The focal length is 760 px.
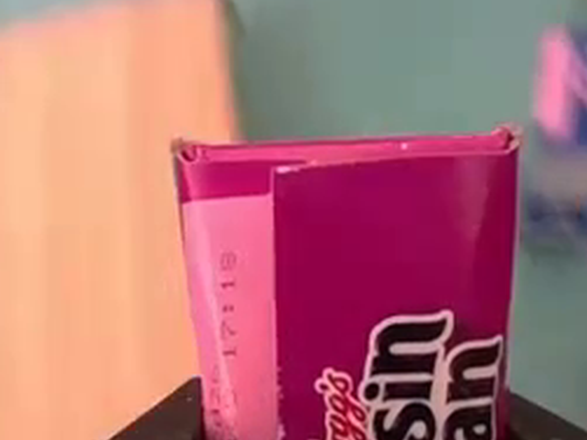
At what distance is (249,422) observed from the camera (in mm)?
79

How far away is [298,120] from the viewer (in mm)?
552

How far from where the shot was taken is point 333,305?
0.077 metres

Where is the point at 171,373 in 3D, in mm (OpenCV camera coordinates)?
(-72, 90, 439)

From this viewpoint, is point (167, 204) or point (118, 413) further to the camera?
point (167, 204)

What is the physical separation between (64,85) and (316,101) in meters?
0.184

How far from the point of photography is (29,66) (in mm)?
570

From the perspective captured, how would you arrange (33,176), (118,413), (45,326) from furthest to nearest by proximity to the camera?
(33,176)
(45,326)
(118,413)

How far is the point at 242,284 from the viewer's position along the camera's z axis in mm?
79

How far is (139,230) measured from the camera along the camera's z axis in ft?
1.600

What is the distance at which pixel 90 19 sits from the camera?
58.0 centimetres

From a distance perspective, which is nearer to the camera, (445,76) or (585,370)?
(585,370)

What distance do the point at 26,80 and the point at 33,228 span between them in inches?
4.97

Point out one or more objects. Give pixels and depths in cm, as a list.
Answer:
- pink Raisin Bran box (373, 413): 7.8 cm

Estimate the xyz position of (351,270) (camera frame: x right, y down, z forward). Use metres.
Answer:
(0.006, 0.005, 0.077)

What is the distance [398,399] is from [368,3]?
1.773ft

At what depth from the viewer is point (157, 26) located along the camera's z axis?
0.561 meters

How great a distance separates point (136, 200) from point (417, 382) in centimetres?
43.8
